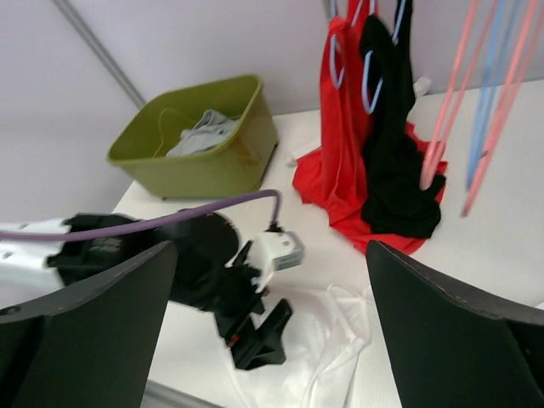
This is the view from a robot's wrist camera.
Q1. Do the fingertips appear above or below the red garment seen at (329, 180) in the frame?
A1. below

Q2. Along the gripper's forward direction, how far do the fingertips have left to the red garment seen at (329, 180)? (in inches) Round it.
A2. 12

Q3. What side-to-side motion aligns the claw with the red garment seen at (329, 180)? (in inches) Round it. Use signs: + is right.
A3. +4

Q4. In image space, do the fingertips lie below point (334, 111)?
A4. yes

